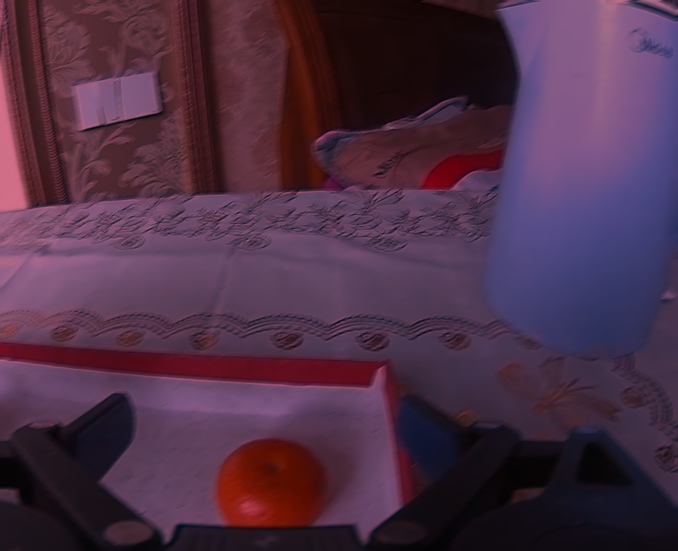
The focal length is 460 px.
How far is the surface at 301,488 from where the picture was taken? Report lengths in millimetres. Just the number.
161
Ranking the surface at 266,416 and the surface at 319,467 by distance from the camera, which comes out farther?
surface at 266,416
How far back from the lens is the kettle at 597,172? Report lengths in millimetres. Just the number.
244
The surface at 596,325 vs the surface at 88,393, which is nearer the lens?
surface at 88,393
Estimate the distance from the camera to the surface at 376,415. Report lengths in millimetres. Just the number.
215
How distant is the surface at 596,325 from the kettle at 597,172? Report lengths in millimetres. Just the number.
97
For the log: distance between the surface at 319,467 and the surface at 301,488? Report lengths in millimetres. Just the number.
13
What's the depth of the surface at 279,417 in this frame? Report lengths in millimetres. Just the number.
220
